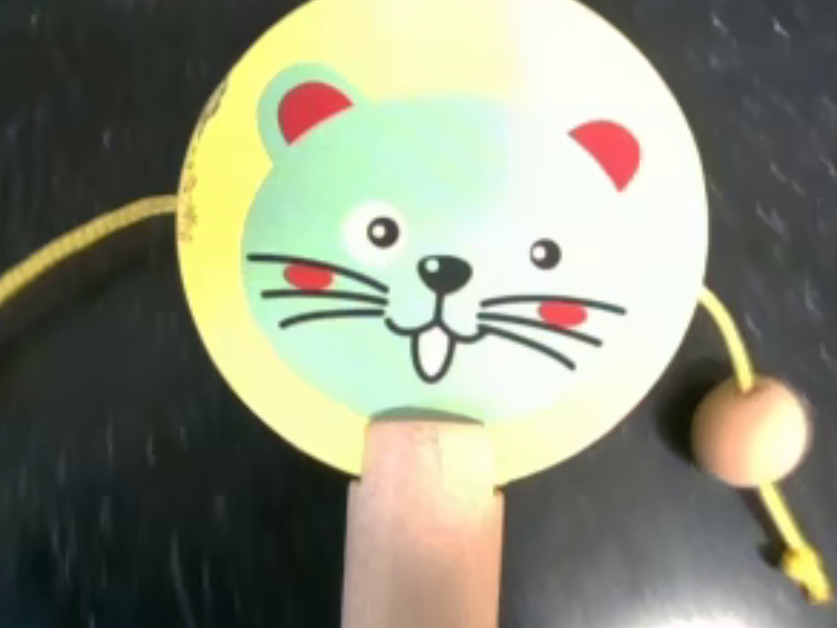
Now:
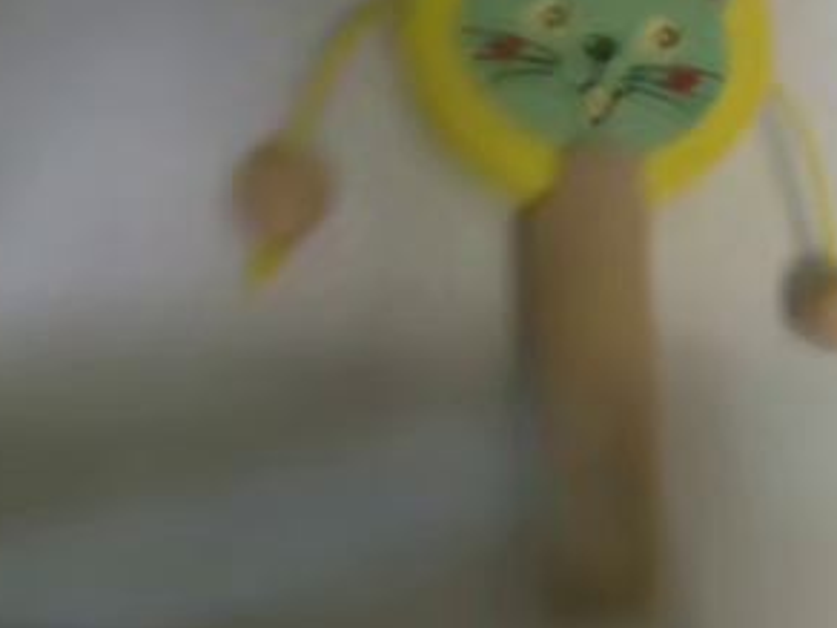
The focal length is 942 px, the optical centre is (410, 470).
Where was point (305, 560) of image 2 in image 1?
out of view
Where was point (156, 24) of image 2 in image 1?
out of view
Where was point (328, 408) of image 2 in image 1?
out of view
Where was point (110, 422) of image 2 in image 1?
out of view
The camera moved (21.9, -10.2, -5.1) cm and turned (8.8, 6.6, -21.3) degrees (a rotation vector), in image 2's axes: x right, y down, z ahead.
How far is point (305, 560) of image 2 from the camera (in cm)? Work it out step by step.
Match in image 1: out of view, so can't triangulate
Estimated depth ≈ 20.4 cm
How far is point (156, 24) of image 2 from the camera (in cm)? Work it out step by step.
Match in image 1: out of view, so can't triangulate
Estimated depth ≈ 20.6 cm
